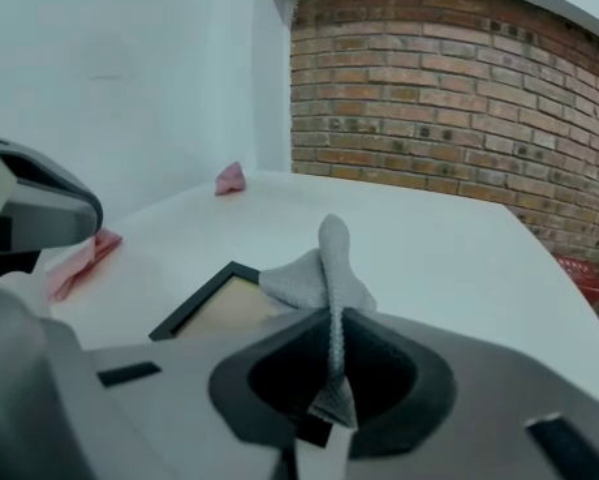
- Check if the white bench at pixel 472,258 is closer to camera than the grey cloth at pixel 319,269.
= No.
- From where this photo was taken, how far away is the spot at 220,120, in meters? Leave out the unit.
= 0.601
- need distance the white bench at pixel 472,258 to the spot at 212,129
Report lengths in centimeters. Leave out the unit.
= 77.6
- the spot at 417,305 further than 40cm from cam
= No.
